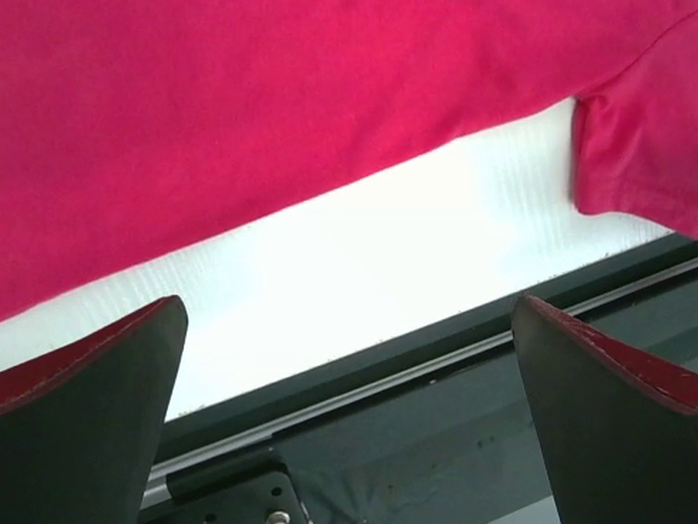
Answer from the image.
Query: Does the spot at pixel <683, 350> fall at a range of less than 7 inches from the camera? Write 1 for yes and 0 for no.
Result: 0
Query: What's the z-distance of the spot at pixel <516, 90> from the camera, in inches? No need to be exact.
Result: Its depth is about 11 inches.
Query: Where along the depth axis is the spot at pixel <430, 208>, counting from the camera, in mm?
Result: Somewhere near 296 millimetres.
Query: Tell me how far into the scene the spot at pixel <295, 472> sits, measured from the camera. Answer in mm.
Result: About 330 millimetres from the camera.
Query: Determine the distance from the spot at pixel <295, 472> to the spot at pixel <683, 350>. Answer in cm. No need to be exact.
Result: 27 centimetres or so.
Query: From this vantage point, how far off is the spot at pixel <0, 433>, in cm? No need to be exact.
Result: The camera is 7 centimetres from the spot at pixel <0, 433>.
